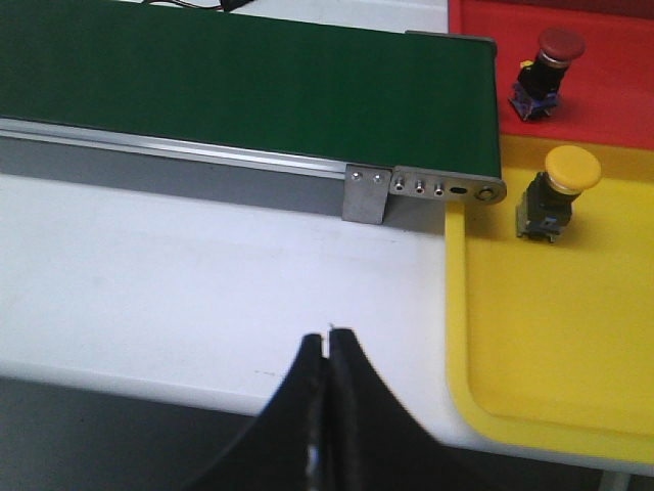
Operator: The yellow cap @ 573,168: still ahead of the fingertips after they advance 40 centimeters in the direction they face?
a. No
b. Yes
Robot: a.
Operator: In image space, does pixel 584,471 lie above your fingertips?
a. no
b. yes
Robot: a.
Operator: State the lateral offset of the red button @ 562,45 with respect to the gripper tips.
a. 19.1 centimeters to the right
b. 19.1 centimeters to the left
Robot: a.
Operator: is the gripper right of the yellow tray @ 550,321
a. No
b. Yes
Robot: a.
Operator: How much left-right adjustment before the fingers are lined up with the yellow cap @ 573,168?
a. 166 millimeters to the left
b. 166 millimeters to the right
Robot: b.
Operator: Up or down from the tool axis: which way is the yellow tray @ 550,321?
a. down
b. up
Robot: a.
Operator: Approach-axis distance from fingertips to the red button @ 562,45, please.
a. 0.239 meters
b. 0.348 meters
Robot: b.
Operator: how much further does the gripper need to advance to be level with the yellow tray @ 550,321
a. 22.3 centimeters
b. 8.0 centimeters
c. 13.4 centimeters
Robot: a.
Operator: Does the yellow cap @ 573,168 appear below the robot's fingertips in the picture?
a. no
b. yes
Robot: a.
